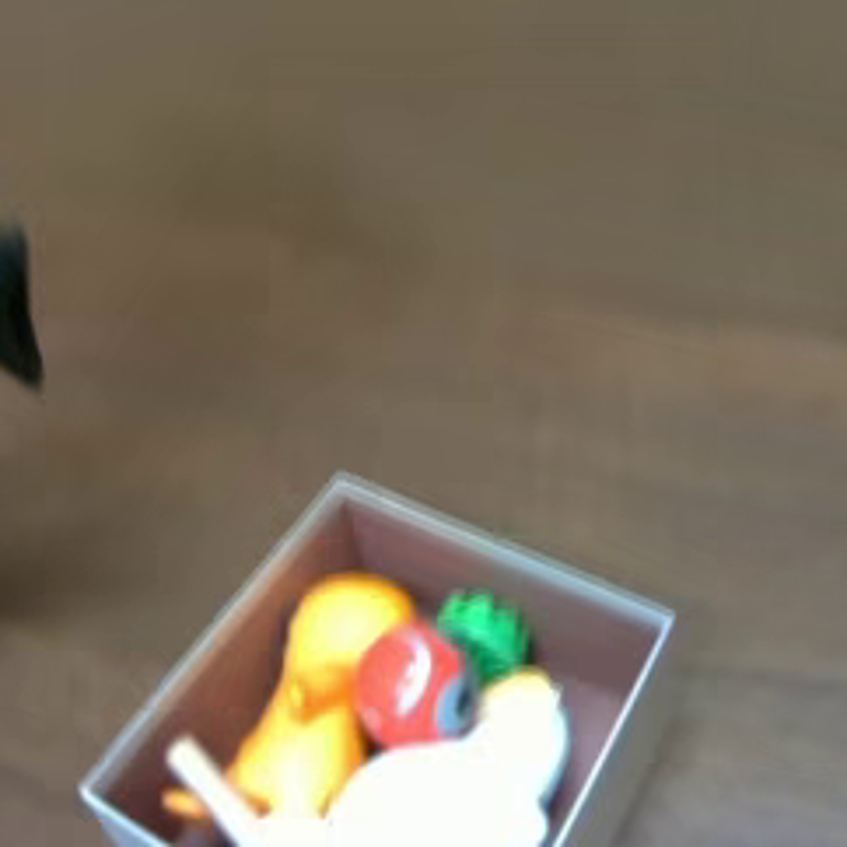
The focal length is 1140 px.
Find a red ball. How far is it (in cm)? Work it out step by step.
Location: (411, 691)
Edges: (397, 626), (426, 741)
Span in pixels = √((426 - 397)² + (741 - 626)²) = 119 px
Actual span ≈ 5.2 cm
Depth = focal length · actual span / span in pixels = 1140 · 5.2 / 119 = 49.8 cm
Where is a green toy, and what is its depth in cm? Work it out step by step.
Location: (481, 621)
Edges: (460, 595), (512, 665)
Span in pixels = √((512 - 460)² + (665 - 595)²) = 87 px
Actual span ≈ 4.4 cm
Depth = focal length · actual span / span in pixels = 1140 · 4.4 / 87 = 57.7 cm
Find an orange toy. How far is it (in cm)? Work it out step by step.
Location: (302, 750)
Edges: (275, 814), (375, 580)
Span in pixels = √((375 - 275)² + (814 - 580)²) = 254 px
Actual span ≈ 12.1 cm
Depth = focal length · actual span / span in pixels = 1140 · 12.1 / 254 = 54.3 cm
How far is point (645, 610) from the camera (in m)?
0.526
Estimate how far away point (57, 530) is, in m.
0.720
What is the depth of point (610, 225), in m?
0.787
